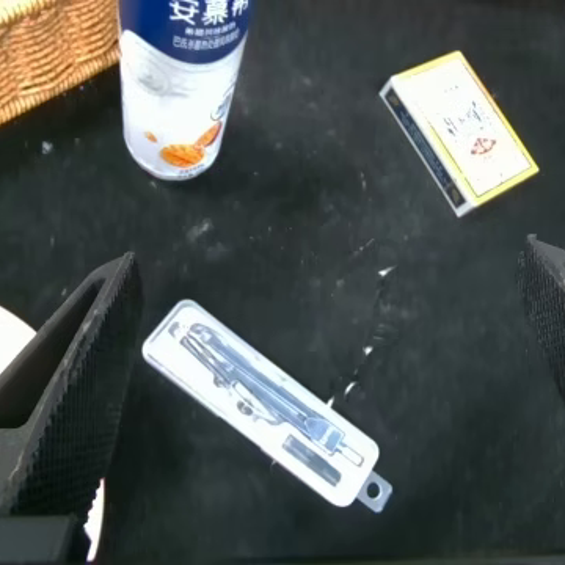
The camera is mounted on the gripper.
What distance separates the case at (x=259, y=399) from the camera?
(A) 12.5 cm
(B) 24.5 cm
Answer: B
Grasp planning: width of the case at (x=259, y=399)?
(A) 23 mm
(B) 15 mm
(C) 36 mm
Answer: C
